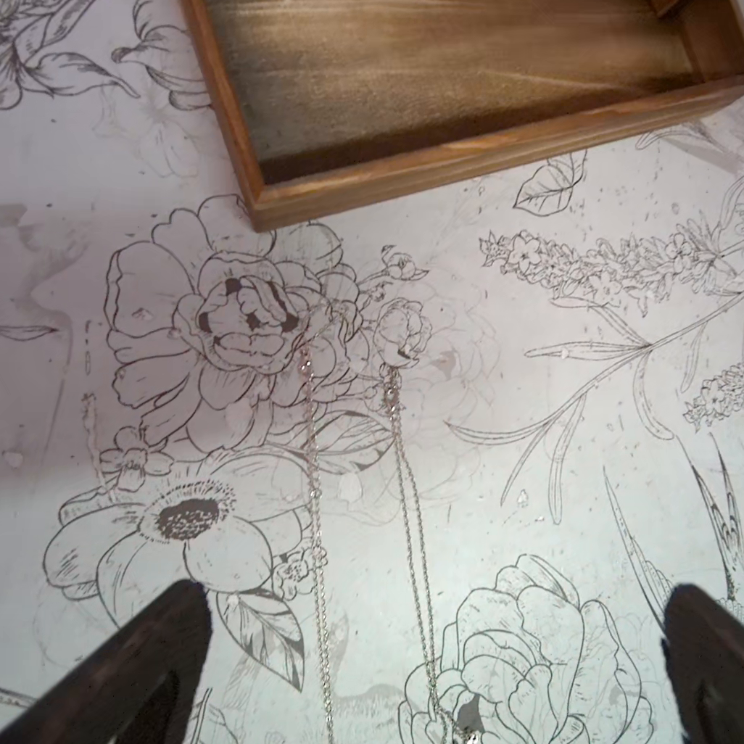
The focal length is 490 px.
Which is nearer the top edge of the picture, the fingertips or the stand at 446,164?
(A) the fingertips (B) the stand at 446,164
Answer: B
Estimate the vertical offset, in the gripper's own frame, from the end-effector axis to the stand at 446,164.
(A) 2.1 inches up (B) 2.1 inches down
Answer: A
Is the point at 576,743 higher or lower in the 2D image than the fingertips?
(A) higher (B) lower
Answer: B
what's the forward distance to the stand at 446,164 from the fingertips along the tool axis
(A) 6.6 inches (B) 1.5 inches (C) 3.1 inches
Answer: A
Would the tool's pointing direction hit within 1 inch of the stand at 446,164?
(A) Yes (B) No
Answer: B
